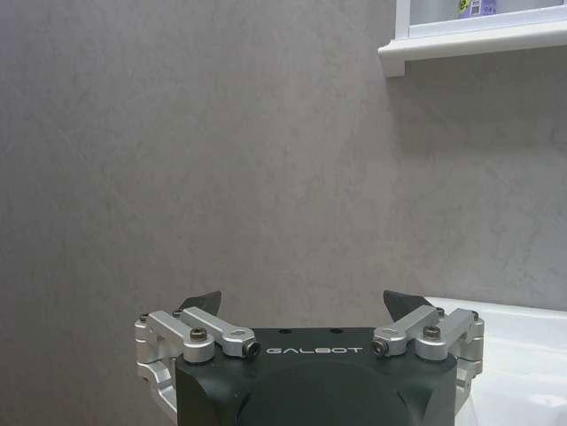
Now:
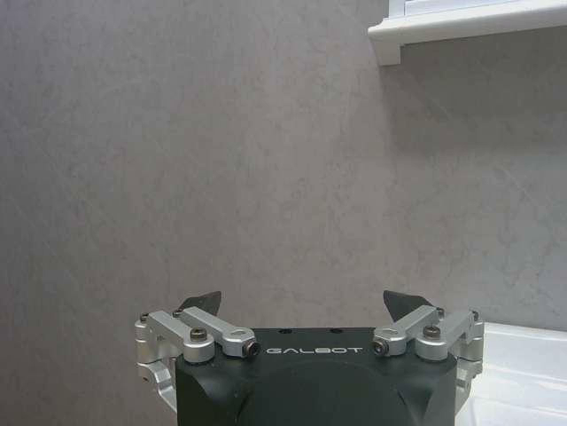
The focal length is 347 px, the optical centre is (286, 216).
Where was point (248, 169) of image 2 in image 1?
[268, 167]
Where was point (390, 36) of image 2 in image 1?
[396, 55]
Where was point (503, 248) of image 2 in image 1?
[494, 237]
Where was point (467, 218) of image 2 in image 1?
[463, 211]
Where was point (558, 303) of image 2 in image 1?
[542, 285]
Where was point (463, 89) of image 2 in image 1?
[460, 98]
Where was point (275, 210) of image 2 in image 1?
[292, 205]
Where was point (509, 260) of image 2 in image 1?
[500, 247]
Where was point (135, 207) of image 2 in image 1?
[163, 202]
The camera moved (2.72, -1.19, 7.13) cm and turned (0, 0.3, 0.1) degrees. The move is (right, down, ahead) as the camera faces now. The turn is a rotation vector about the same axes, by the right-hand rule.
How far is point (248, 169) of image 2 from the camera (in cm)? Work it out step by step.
Match in image 1: (268, 167)
Lens distortion: small
Without the rotation = (268, 167) rotated by (0, -0.3, -0.1) degrees = (266, 167)
Disparity in x = 266 - 248 = 18 px
Pixels from centre = 266 - 286 = -20 px
Depth = (focal length * move right - pixels from centre * move ahead) / disparity = (347 * 2.72 - (-20) * 7.13) / 18 = (943.84 - (-142.6)) / 18 = 1086.44 / 18 = 60.4 cm
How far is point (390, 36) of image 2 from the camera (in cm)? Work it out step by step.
Match in image 1: (396, 55)
Lens distortion: small
Without the rotation = (396, 55) rotated by (0, -0.3, -0.1) degrees = (394, 55)
Disparity in y = 55 - 36 = 19 px
Pixels from centre = 55 - 216 = -161 px
Depth = (focal length * move down - pixels from centre * move ahead) / disparity = (347 * (-1.19) - (-161) * 7.13) / 19 = (-412.93 - (-1147.93)) / 19 = 735 / 19 = 38.7 cm
